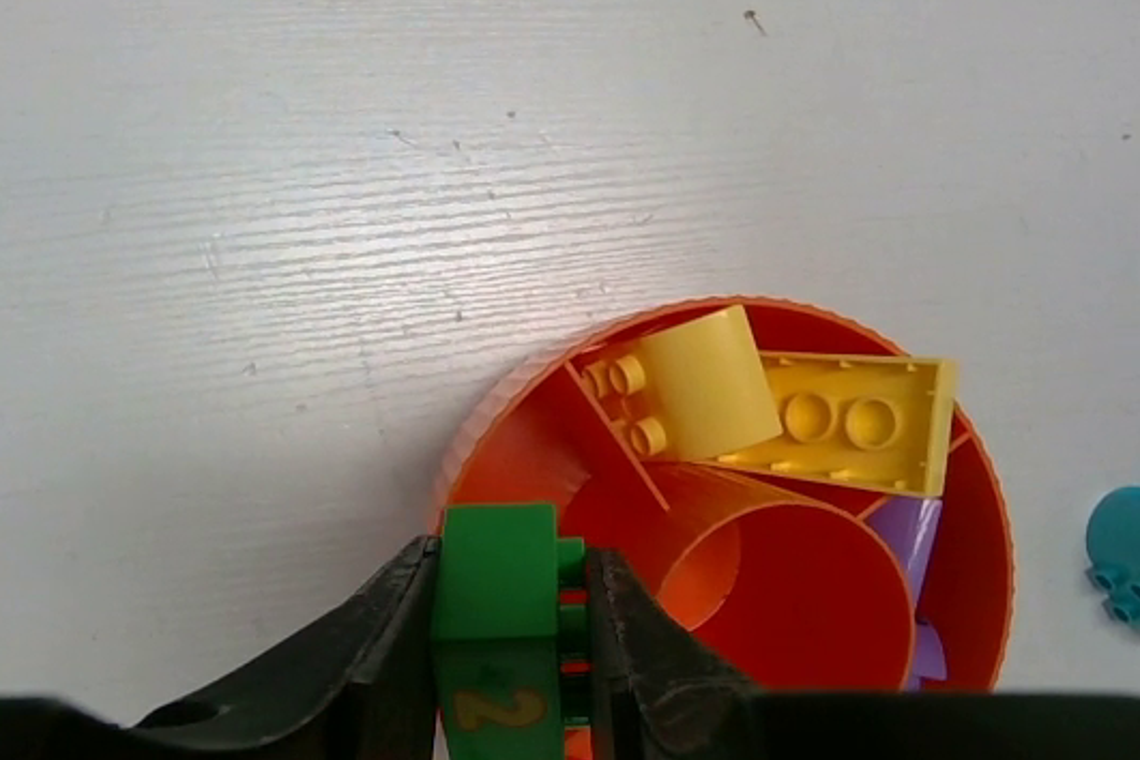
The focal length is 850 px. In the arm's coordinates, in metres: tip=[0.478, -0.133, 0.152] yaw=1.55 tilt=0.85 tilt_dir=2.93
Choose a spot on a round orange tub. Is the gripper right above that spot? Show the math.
Round orange tub: at (763, 563)
Where the gripper would land: (518, 560)
Offset right in the image ≈ 0.088 m
Offset up in the image ≈ -0.017 m
Image right, in the arm's axes = (cos(yaw), sin(yaw)) = (cos(1.55), sin(1.55)) = (0.021, 1.000)
Image up, in the arm's axes = (-sin(yaw), cos(yaw)) = (-1.000, 0.021)
Move = offset right · image right + offset up · image up = 0.088 · (0.021, 1.000) + (-0.017) · (-1.000, 0.021) = (0.019, 0.088) m
New position = tip + move = (0.478, -0.133) + (0.019, 0.088) = (0.497, -0.045) m
Length of the move = √(0.019² + 0.088²) = 0.090 m
Lined up (within 0.02 m)? 0.090 ≥ 0.02, so no
